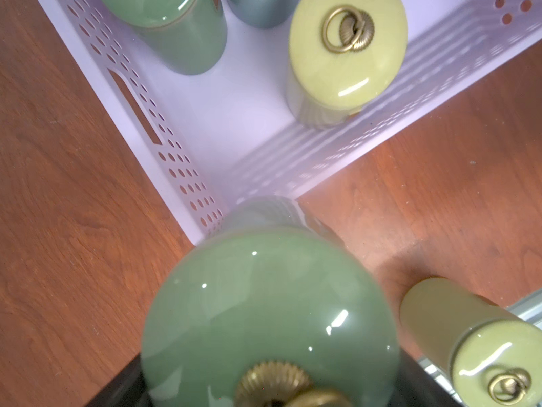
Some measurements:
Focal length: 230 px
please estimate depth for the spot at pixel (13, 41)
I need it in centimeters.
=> 24.9
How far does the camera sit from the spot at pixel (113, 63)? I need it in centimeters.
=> 19.3
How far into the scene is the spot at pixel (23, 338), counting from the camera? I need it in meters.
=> 0.288
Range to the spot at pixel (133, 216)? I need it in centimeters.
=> 26.4
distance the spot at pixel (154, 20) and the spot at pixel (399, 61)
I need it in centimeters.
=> 17.0
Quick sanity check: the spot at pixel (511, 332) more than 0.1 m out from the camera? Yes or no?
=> yes
